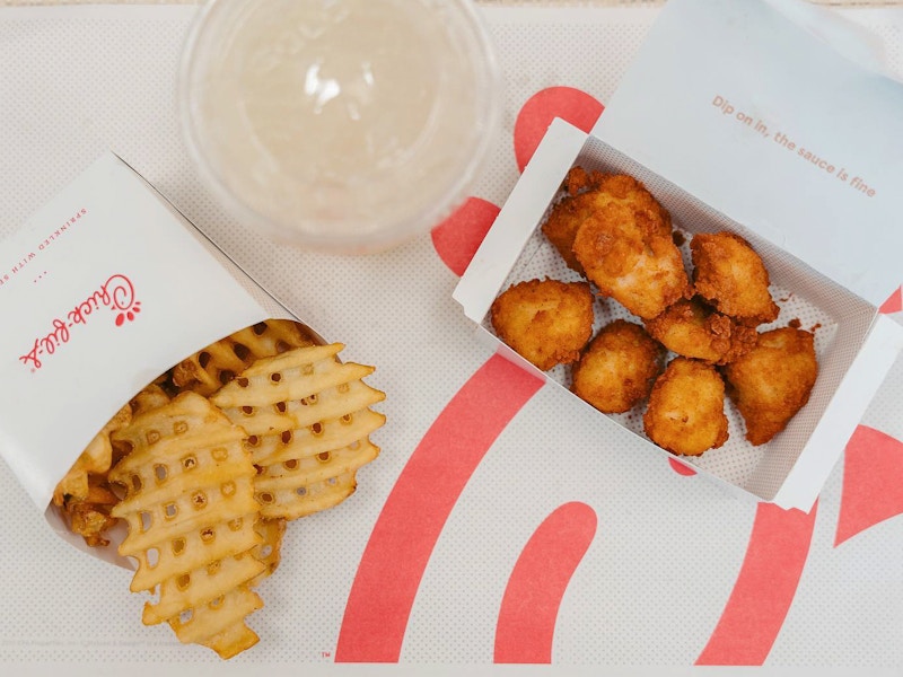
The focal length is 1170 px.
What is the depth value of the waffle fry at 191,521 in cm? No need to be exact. Around 36 cm.
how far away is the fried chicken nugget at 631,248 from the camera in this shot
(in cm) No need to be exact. Around 38 cm.
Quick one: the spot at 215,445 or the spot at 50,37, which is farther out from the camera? The spot at 50,37.
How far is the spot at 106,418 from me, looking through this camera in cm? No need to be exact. Around 36 cm.
